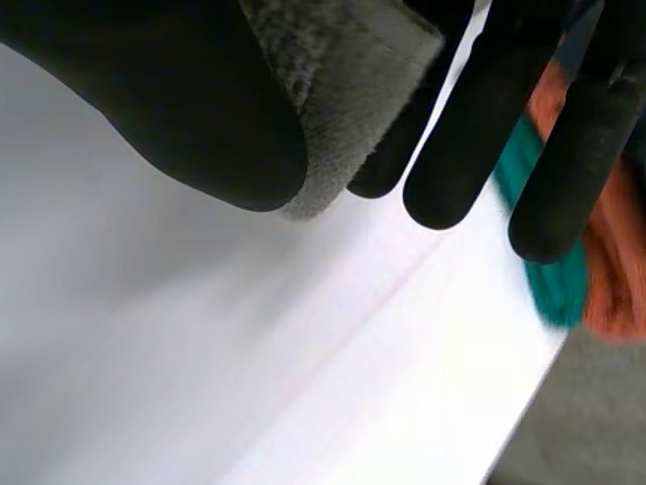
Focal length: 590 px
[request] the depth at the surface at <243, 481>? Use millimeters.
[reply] Approximately 239 mm.
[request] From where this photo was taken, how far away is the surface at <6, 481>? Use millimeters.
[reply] 190 mm or so.
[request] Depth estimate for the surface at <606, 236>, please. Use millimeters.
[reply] 332 mm or so.
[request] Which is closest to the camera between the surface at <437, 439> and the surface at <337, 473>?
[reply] the surface at <337, 473>
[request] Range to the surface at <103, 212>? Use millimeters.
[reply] It's about 216 mm away.
